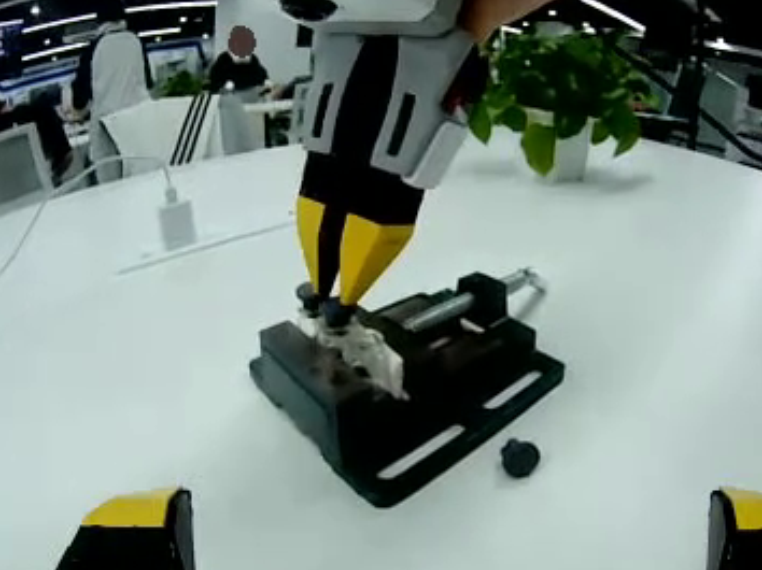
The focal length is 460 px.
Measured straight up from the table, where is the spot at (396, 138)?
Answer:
14.5 cm
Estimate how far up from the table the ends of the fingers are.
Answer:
6.4 cm
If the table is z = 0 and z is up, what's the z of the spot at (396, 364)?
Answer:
4.6 cm
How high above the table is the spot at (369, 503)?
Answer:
0.0 cm
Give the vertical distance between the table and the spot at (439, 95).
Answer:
16.4 cm
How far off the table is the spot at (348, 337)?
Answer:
5.1 cm
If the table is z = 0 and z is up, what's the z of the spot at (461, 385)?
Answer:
1.6 cm
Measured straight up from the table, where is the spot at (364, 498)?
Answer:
0.0 cm
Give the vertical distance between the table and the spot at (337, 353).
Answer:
4.6 cm
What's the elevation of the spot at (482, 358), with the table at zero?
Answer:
2.4 cm
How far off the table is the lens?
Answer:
17.0 cm
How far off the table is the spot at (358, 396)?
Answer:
4.3 cm
